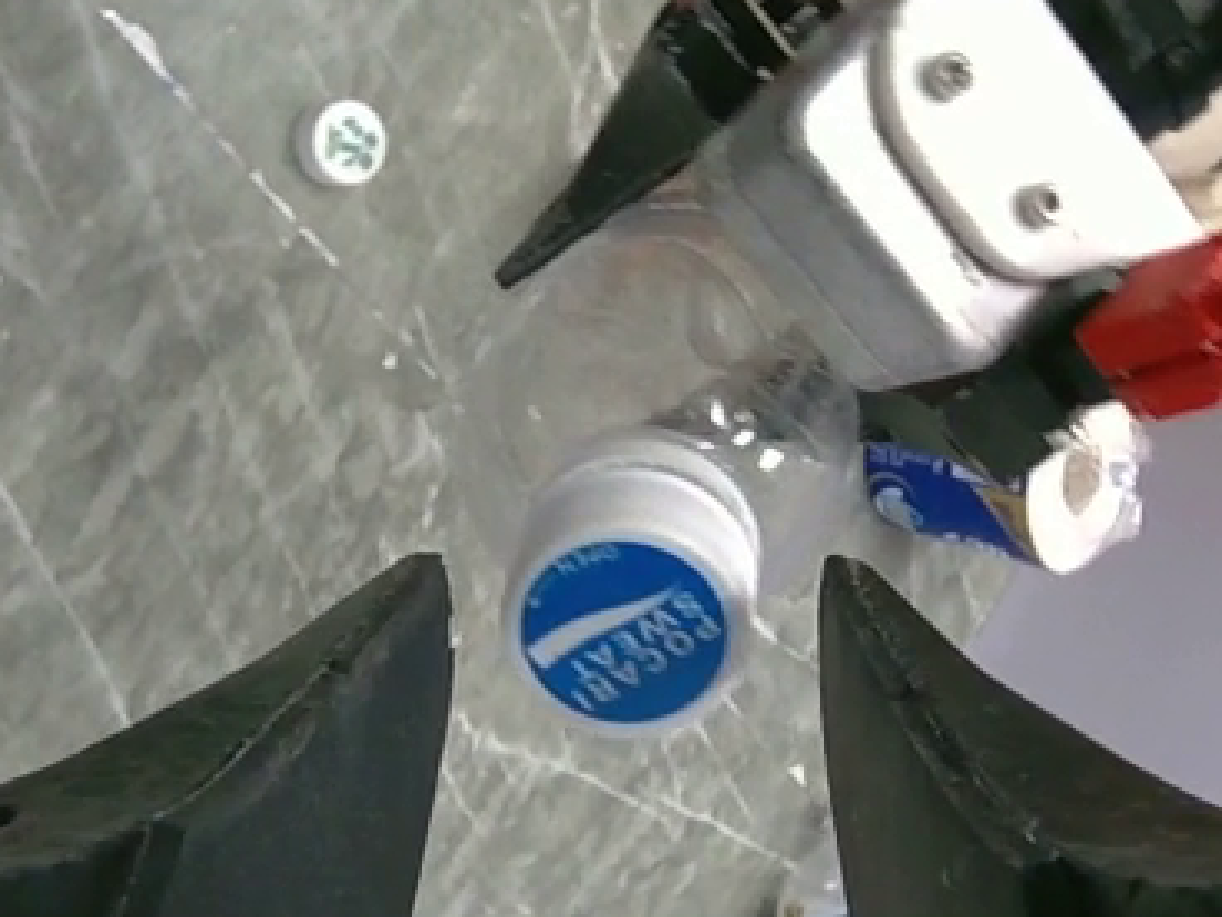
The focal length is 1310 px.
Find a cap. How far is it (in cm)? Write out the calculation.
Location: (639, 549)
Edge pixels: (596, 729), (679, 438)
Apparent size = √((679 - 596)² + (729 - 438)²) = 303 px
Physical size ≈ 3.6 cm
Distance from the camera = focal length · physical size / apparent size = 1310 · 3.6 / 303 = 15.6 cm
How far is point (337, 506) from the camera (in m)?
0.485
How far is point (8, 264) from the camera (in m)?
0.389
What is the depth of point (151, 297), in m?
0.421
